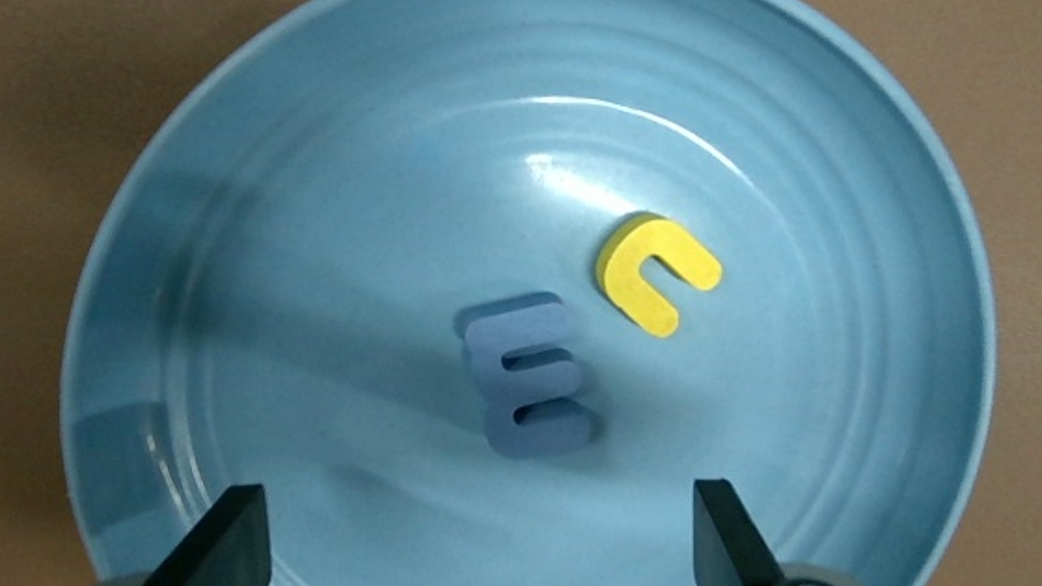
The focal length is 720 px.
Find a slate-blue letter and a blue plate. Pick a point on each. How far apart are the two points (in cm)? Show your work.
Slate-blue letter: pixel (528, 377), depth ~ 16.4 cm
Blue plate: pixel (174, 321), depth ~ 15.0 cm
Gap in the image plane ~ 7.5 cm
Depth gap = 16.4 - 15.0 = 1.4 cm
Straight-line distance = sqrt(gap in the image plane**2 + depth gap**2) = sqrt(7.5**2 + 1.4**2) = 7.6 cm
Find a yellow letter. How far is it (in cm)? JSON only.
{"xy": [627, 264], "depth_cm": 15.9}
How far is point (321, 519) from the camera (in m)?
0.170
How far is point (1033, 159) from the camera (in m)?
0.180
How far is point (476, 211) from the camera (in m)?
0.160
